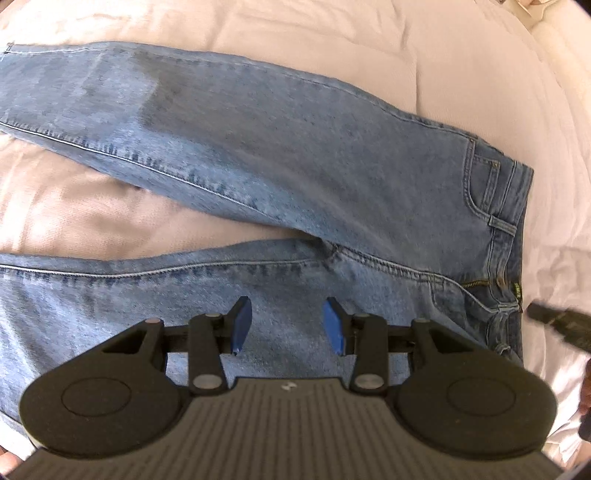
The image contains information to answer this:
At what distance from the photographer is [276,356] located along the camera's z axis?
191 millimetres

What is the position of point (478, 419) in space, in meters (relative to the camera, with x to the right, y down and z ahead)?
(0.040, 0.040, 0.039)

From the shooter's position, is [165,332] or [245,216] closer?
[165,332]

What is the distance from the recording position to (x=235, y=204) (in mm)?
224

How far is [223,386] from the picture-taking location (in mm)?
59

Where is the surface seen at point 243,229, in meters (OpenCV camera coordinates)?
(-0.040, -0.006, 0.229)

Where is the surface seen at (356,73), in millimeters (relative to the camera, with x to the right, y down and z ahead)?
(87, -219, 318)

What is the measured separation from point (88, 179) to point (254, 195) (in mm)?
176

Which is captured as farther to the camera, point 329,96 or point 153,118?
point 329,96

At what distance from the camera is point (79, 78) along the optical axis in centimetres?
23.7

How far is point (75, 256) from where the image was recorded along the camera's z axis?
188 millimetres

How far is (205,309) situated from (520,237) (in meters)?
0.39

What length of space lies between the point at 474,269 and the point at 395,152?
0.546 feet

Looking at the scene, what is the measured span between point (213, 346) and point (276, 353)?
12.7 cm

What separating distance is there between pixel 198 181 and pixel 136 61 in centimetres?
20.9

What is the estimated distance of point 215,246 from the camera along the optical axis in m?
0.22

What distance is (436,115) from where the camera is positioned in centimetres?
30.9

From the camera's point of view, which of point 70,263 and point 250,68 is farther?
point 250,68

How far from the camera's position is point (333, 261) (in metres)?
0.23

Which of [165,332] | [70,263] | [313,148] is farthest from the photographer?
[313,148]

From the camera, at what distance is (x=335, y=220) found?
23.4cm

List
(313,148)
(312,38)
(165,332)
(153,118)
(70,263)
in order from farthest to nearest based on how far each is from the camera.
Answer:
(312,38) → (313,148) → (153,118) → (70,263) → (165,332)

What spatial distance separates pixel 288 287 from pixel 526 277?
360 millimetres
